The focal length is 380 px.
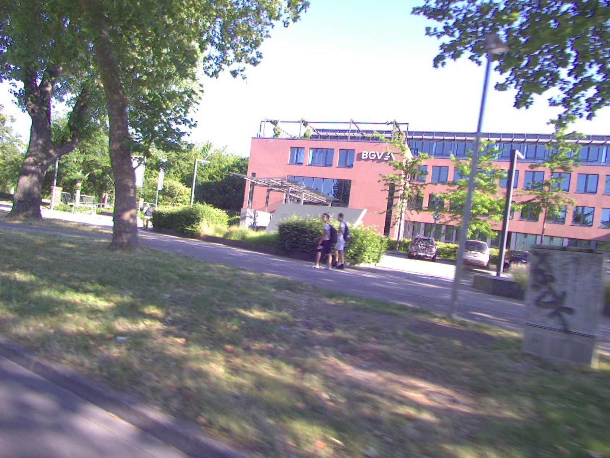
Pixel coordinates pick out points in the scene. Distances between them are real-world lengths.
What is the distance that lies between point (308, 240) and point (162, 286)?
320 inches

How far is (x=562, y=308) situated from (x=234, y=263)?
27.8ft

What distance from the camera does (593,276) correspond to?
14.1 feet

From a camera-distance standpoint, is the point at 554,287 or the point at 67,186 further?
the point at 67,186

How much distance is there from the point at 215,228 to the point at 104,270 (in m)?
11.8

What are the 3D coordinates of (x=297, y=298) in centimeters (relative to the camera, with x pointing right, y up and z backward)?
(-15, -129, -717)

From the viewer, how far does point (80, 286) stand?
6.44m

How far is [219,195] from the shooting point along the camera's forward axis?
69.0 metres

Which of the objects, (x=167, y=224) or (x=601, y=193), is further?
(x=601, y=193)

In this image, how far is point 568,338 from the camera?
4399mm

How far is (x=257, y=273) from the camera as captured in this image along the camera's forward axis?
9.46 m

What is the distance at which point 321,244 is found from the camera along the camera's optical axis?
12.1 m

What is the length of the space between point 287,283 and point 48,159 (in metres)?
16.2

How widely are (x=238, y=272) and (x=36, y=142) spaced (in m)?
15.2

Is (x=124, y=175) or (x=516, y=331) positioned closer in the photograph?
(x=516, y=331)

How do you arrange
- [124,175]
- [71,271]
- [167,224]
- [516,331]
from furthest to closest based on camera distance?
[167,224] → [124,175] → [71,271] → [516,331]

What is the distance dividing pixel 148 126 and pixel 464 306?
9187mm

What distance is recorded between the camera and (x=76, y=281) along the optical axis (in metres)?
6.44

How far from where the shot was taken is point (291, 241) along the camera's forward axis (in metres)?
15.4

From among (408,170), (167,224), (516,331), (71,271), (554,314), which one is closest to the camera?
(554,314)

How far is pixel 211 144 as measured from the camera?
224ft

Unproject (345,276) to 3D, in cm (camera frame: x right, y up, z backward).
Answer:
(122, -136, -1108)

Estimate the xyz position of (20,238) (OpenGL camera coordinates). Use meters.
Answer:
(-8.51, -0.27, -11.46)
